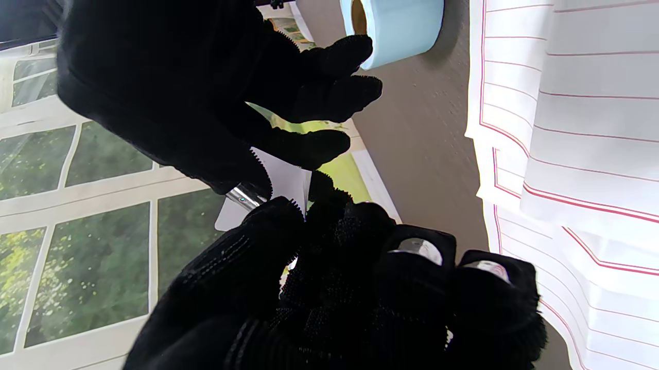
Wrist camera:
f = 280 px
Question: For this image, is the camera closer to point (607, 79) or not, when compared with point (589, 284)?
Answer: yes

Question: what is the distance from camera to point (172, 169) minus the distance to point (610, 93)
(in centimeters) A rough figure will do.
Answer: 44

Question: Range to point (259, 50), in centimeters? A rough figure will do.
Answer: 16

